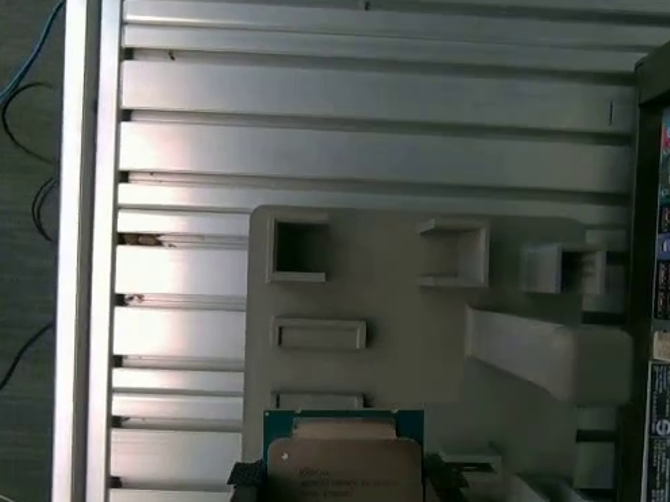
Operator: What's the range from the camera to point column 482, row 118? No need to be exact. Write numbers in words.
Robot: Thirty-six centimetres
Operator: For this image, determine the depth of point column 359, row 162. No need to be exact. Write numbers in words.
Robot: Thirty-five centimetres
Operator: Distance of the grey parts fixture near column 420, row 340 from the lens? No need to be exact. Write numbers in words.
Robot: Thirty-four centimetres
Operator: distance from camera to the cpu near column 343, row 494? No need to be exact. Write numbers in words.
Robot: Fourteen centimetres
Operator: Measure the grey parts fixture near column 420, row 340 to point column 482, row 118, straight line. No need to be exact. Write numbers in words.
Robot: Fifteen centimetres
